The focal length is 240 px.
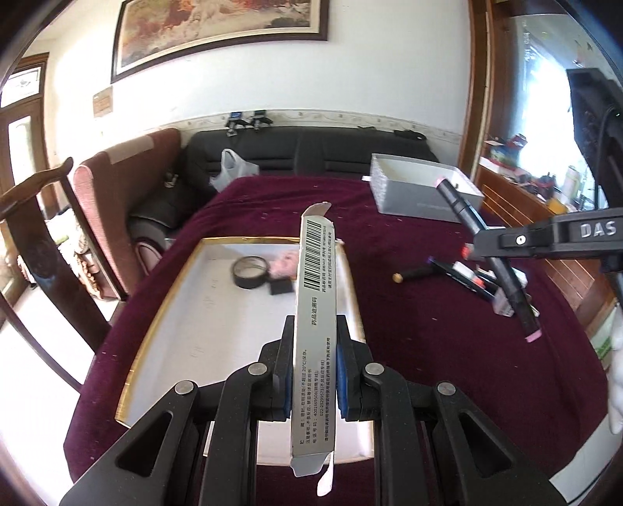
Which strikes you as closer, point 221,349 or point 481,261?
point 221,349

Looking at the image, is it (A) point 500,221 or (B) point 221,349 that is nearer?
(B) point 221,349

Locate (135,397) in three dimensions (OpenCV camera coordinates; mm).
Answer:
(-180, 135, 164)

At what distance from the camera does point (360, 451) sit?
0.539 ft

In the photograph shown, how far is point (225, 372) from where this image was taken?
0.227 metres

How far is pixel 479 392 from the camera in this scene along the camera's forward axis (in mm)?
203

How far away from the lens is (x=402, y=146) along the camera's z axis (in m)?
1.434

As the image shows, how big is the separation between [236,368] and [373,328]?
0.173 m

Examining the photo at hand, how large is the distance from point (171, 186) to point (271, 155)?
0.692 m

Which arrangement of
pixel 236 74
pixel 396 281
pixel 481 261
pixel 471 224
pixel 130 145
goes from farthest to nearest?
pixel 236 74
pixel 130 145
pixel 481 261
pixel 396 281
pixel 471 224

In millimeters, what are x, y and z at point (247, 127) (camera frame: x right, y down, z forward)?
(-445, -945, 1410)

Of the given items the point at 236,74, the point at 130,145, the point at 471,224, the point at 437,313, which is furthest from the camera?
the point at 236,74

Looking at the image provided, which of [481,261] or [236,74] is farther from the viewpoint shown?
[236,74]

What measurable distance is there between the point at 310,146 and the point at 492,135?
47.20 inches

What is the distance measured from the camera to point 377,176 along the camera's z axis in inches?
22.77

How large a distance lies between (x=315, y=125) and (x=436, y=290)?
5.211ft

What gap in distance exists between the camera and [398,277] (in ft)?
1.173

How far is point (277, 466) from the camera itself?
0.151 m

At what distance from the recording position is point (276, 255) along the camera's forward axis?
1.251 ft

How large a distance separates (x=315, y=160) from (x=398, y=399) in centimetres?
153.7

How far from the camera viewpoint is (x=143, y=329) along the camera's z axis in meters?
0.248

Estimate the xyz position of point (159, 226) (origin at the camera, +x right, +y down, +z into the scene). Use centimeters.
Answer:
(-82.5, -20.2, 108.5)

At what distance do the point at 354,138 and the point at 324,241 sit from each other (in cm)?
157.0
